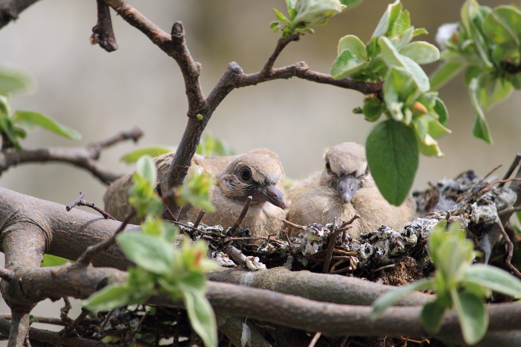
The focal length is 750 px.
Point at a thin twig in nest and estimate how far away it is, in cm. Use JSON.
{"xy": [87, 204], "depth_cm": 46.6}
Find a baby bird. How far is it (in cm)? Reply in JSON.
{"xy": [162, 165], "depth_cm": 59.0}
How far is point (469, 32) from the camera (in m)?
0.380
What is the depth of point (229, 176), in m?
0.631
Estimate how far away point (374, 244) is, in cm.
53.3
